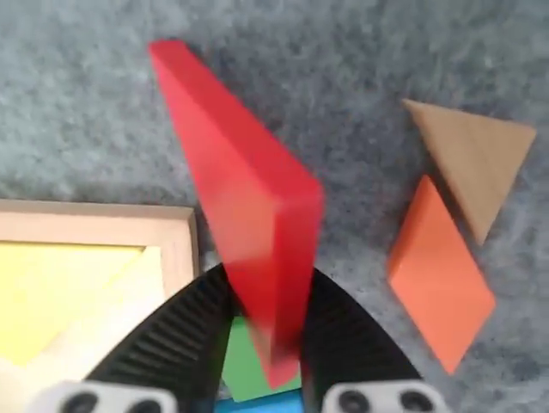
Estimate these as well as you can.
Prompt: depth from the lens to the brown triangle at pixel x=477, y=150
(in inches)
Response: Looks like 4.0 in.

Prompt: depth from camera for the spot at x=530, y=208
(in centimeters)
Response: The spot at x=530, y=208 sits about 11.7 cm away.

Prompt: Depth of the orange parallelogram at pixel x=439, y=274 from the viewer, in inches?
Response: It's about 4.7 in away.

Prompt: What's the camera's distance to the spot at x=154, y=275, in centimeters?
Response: 12.1 cm or so.

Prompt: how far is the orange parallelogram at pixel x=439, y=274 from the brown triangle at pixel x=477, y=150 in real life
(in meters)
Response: Straight line: 0.039 m.

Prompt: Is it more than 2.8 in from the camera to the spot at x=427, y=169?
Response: Yes

